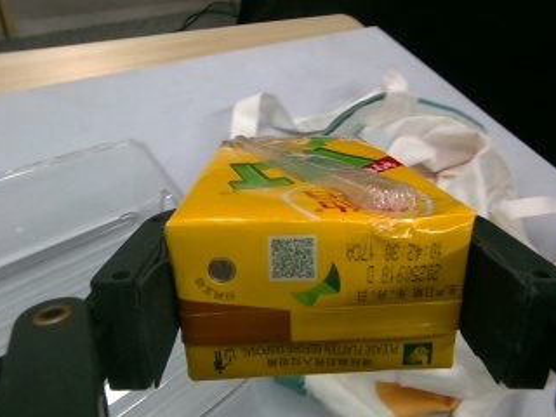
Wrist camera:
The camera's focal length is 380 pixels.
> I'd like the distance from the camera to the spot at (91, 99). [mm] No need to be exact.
349 millimeters
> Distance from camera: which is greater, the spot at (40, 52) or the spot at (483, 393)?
The spot at (40, 52)
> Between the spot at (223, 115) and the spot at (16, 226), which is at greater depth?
The spot at (223, 115)
